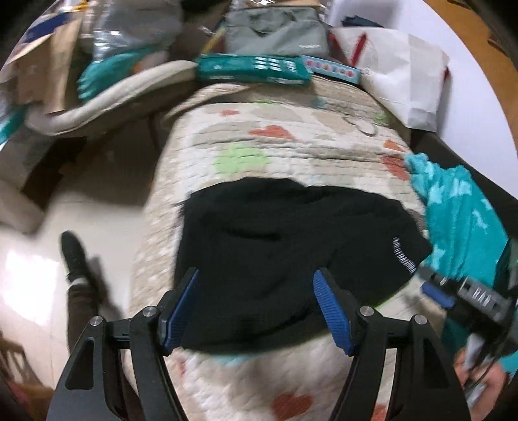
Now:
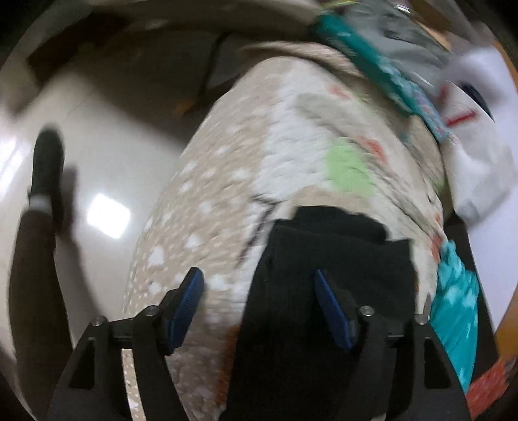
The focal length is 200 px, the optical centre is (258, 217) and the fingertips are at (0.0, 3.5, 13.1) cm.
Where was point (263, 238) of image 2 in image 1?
[181, 221]
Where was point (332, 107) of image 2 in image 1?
[222, 127]
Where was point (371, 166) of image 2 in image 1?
[263, 146]
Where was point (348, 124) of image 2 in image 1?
[237, 131]
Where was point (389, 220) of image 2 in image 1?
[298, 171]
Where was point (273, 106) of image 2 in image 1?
[179, 153]
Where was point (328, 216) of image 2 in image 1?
[215, 189]
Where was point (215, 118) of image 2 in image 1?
[156, 178]
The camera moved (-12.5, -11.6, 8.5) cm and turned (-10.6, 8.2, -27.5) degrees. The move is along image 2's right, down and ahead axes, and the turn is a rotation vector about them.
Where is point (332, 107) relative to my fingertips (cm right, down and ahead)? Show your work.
Same point in image 1: (222, 127)
Lens distortion: too large to triangulate
Depth by eye ≈ 24.8 cm
Right of the camera ≈ 11.0 cm
Down from the camera ≈ -16.4 cm
Offset = (right, down, depth) − fingertips = (11.0, -16.4, 24.8) − (0.0, 3.5, 13.1) = (11.0, -19.9, 11.7) cm
Between the fingers? no
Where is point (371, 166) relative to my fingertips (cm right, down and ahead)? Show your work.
Same point in image 1: (263, 146)
Lens distortion: too large to triangulate
Depth by eye ≈ 24.9 cm
Right of the camera ≈ 16.4 cm
Down from the camera ≈ -7.4 cm
Offset = (right, down, depth) − fingertips = (16.4, -7.4, 24.9) − (0.0, 3.5, 13.1) = (16.4, -10.9, 11.8) cm
Between the fingers? no
